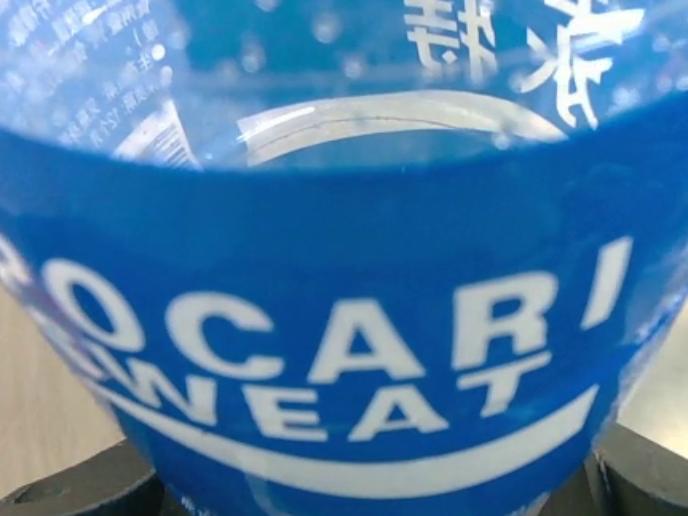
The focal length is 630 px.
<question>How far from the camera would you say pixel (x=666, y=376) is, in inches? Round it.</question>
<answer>The depth is 17 in.</answer>
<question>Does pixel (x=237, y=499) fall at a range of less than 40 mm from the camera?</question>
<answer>nope</answer>
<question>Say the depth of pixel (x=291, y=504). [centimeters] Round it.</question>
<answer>I'd estimate 6 cm.</answer>
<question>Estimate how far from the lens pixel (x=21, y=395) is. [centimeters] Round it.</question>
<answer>Roughly 40 cm from the viewpoint.</answer>
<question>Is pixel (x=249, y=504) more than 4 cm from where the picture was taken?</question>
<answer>yep</answer>
